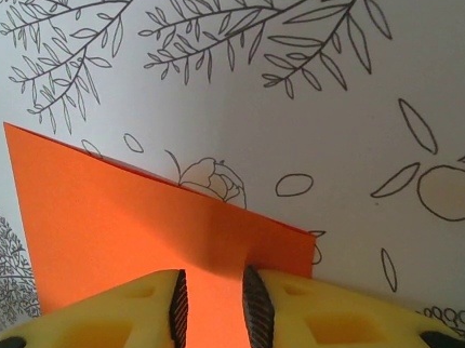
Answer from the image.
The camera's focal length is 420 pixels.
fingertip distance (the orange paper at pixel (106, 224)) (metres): 0.039
